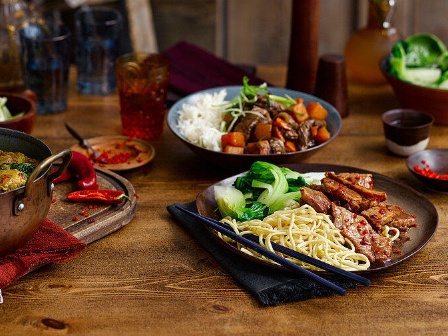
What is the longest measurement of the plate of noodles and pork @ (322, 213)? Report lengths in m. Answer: 0.265
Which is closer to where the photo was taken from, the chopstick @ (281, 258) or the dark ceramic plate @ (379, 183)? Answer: chopstick
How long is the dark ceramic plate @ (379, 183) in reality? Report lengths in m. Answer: 0.273
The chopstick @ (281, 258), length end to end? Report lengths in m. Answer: 0.211
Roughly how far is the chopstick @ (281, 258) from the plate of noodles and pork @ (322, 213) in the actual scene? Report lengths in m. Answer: 0.097
